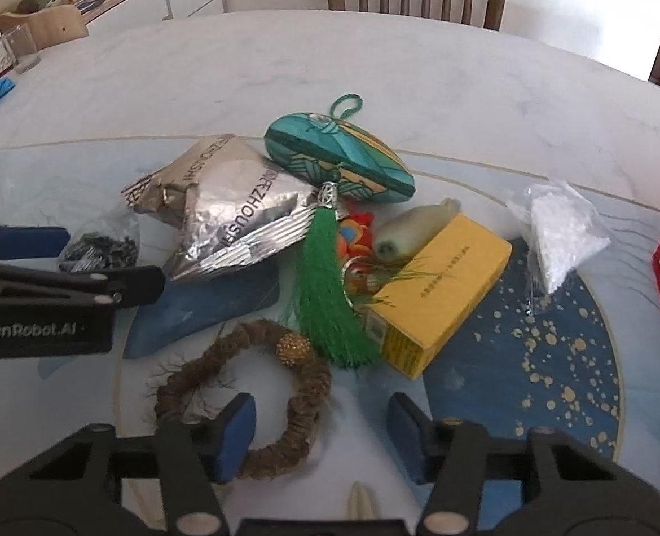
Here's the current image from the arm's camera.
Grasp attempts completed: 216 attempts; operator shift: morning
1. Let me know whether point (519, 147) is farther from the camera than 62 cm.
no
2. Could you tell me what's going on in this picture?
A robot gripper is positioned over a table holding a small jumble of items, including a shiny packet, a yellow box, a tasseled ornament and a brown fuzzy ring.
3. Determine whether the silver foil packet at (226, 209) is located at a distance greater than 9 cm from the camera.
yes
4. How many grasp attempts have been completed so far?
216 attempts have been completed.
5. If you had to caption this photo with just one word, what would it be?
Clutter
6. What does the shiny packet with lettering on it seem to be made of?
It seems to be made of metallic foil.
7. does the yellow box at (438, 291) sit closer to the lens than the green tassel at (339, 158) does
yes
